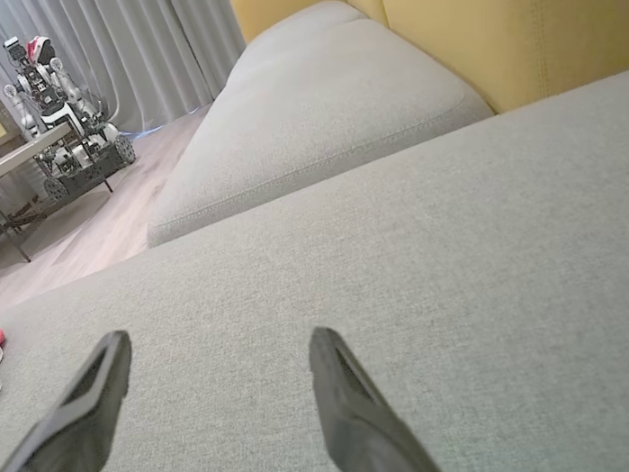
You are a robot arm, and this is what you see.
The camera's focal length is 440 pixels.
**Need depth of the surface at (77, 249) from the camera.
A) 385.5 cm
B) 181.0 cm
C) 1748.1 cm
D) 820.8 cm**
B

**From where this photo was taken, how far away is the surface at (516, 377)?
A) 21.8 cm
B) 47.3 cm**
A

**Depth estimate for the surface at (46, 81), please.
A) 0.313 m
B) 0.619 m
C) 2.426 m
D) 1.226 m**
C

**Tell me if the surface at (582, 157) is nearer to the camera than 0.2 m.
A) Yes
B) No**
B

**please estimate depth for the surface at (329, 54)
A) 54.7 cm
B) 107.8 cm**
B

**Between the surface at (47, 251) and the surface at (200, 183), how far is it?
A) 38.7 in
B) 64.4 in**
B

